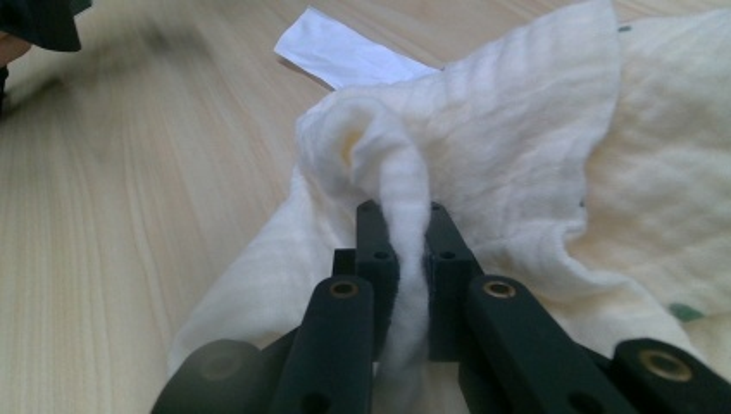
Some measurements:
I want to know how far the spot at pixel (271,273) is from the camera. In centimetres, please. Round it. 11 cm
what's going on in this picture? a black gripper is pinching a fold of soft, pale cloth on a light wooden table.
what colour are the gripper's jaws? black
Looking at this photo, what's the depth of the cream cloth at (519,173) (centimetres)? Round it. 10 cm
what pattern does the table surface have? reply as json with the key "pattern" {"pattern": "wood grain"}
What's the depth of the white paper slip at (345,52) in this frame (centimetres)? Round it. 18 cm
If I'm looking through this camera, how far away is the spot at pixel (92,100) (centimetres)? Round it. 23 cm
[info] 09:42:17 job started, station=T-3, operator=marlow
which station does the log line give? the log line gives the station as T-3.
